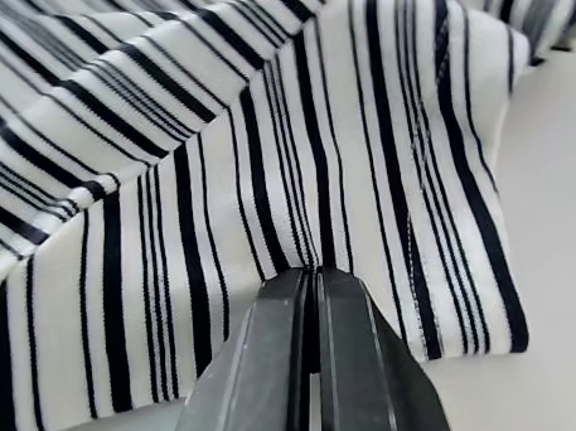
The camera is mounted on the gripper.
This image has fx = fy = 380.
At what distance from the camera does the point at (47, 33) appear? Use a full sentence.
The z-distance from the camera to the point at (47, 33) is 0.148 m.
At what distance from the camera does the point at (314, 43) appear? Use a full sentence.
The z-distance from the camera to the point at (314, 43) is 0.113 m.
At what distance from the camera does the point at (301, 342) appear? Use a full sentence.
The z-distance from the camera to the point at (301, 342) is 0.064 m.
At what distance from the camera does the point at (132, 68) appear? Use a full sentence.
The z-distance from the camera to the point at (132, 68) is 0.116 m.
